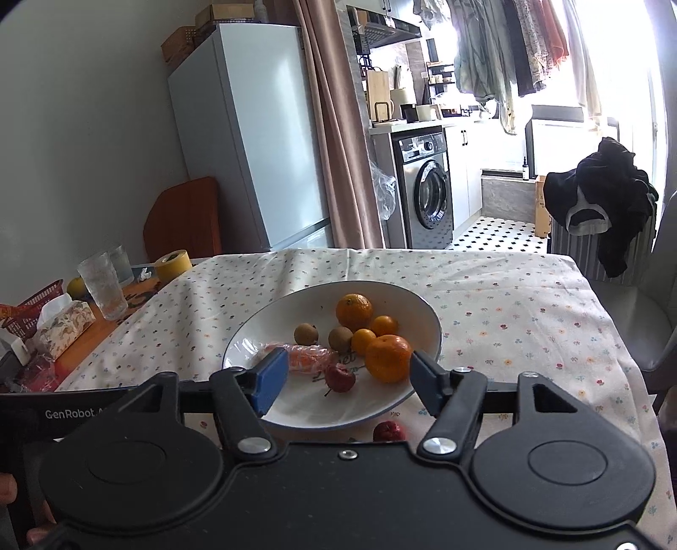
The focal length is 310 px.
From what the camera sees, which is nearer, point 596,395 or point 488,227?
point 596,395

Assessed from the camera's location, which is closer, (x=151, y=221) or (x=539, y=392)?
(x=539, y=392)

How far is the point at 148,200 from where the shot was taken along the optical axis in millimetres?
1178

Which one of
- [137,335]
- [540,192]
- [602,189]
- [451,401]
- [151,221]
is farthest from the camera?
[540,192]

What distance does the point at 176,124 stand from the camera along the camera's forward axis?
116.9 cm

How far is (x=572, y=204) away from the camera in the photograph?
2.847 ft

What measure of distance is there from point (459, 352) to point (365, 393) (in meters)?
0.099

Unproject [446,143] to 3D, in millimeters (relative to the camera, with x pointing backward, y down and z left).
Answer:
(-1919, -917, -667)

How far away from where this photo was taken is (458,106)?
2.226m

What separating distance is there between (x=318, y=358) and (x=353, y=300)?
75mm

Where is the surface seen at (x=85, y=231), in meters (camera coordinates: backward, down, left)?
(-0.960, -0.197, 1.088)

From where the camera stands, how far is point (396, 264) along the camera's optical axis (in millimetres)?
473

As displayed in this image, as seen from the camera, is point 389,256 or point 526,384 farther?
point 389,256

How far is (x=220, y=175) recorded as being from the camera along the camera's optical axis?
1100 millimetres

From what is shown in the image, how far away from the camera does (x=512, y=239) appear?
2.077m

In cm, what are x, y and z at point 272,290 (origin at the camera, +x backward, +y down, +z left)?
(-46.9, 1.8, 11.3)

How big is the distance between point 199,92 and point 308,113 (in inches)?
17.72

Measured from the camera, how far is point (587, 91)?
3.693 feet

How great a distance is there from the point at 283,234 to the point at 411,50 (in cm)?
233.6

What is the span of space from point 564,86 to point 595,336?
89.53 inches

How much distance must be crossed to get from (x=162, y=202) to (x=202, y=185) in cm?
25.5

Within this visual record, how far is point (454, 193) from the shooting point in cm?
211.4

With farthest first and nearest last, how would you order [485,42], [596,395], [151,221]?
[485,42], [151,221], [596,395]
